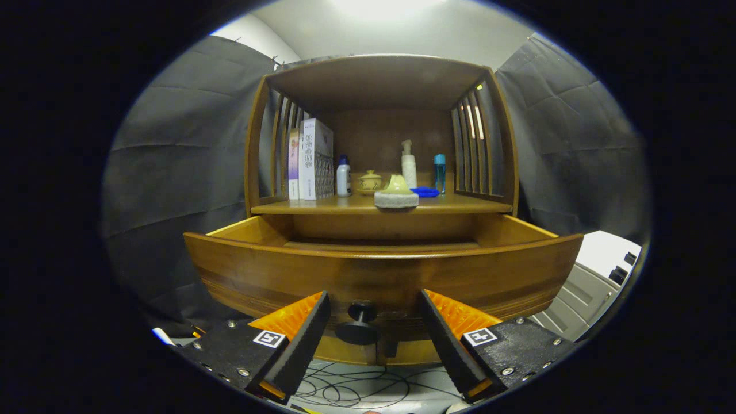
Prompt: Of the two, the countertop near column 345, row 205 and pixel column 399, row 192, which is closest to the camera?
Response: I'd say pixel column 399, row 192.

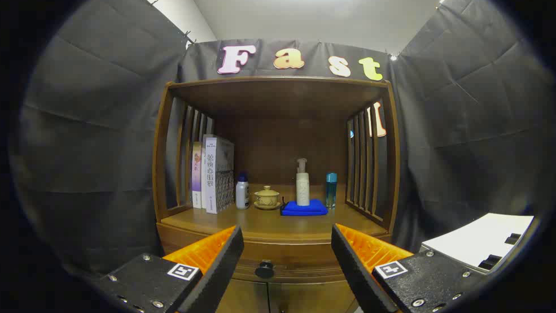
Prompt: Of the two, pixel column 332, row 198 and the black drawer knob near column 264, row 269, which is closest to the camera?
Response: I'd say the black drawer knob near column 264, row 269.

